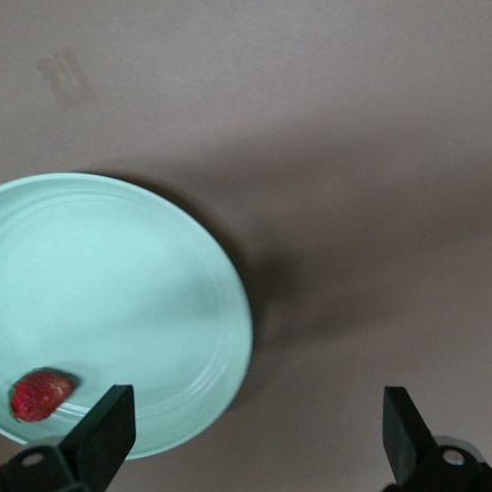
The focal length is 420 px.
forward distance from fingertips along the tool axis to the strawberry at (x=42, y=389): 10 centimeters
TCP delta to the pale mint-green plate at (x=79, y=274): left by 12 centimeters, up by 3 centimeters, forward by 11 centimeters
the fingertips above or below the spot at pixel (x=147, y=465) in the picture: above
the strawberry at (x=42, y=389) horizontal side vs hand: left
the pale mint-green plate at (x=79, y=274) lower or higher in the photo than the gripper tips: higher
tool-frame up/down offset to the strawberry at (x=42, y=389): down by 4 centimeters
